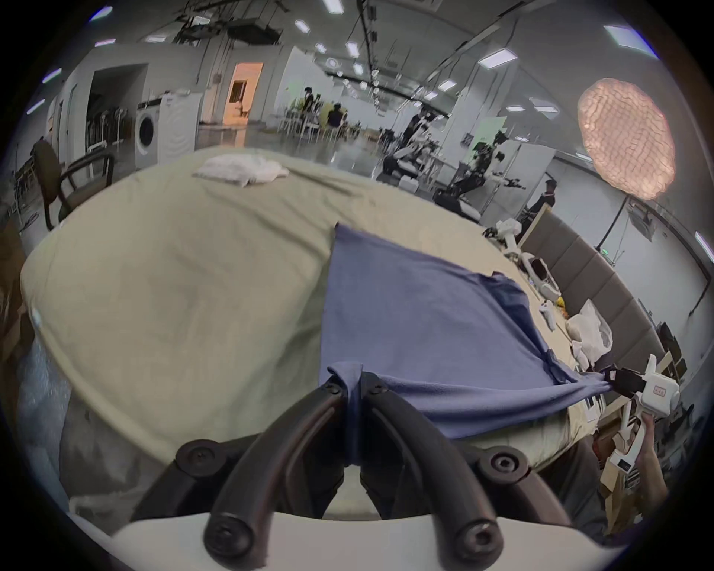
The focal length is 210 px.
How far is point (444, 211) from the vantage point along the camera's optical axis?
100.9cm

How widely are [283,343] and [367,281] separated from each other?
6.48 inches

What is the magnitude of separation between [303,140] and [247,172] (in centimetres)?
516.9

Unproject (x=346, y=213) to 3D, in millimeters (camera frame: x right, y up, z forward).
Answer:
(-30, 189, 528)

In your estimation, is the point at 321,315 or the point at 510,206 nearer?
the point at 321,315

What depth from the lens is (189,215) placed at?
1.082 ft

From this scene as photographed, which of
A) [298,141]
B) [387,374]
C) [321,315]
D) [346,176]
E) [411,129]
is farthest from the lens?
[298,141]

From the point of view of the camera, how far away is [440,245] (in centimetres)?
60.2

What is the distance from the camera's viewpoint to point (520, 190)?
88.35 inches

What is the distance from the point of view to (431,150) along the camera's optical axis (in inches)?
130.89

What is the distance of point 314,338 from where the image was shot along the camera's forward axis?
0.247 m

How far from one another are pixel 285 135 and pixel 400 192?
526.0 cm

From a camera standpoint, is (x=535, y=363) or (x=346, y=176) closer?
(x=535, y=363)

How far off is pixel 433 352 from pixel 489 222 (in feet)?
11.817

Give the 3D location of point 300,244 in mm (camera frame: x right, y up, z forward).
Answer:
(-104, 76, 369)

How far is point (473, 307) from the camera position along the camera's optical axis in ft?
1.345

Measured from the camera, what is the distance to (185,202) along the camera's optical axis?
35.8 cm

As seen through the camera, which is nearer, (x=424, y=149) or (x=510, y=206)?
(x=510, y=206)

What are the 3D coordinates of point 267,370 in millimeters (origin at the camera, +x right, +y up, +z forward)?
(-94, -89, 199)

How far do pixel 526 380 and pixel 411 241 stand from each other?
42.2 cm

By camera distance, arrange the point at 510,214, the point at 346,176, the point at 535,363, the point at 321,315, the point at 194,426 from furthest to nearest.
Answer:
the point at 510,214 → the point at 346,176 → the point at 535,363 → the point at 321,315 → the point at 194,426

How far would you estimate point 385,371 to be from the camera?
0.727 feet

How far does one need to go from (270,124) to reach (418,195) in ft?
16.846
